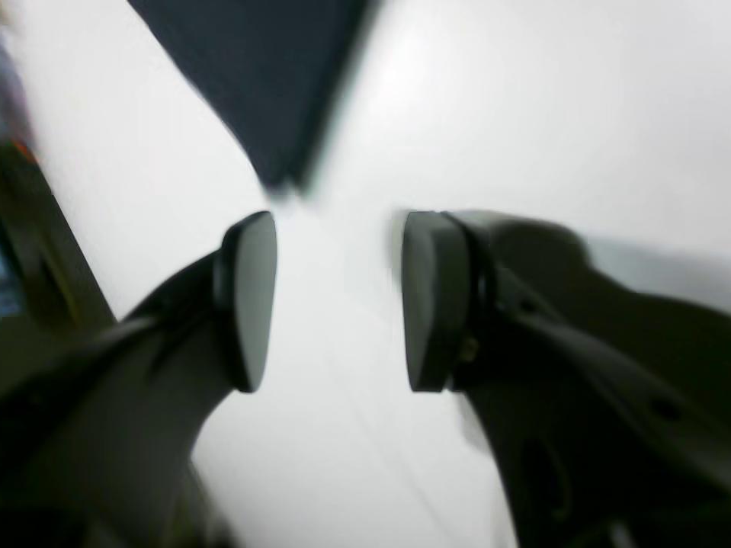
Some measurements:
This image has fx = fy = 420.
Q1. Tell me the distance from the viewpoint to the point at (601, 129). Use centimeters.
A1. ~8.6 centimeters

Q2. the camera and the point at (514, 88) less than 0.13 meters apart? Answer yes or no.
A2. Yes

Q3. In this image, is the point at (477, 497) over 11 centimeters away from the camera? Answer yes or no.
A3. Yes

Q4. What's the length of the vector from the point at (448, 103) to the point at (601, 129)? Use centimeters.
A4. ~3.9 centimeters

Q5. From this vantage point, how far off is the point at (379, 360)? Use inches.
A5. ~6.8 inches

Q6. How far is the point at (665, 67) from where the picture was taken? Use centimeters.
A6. ~7.6 centimeters

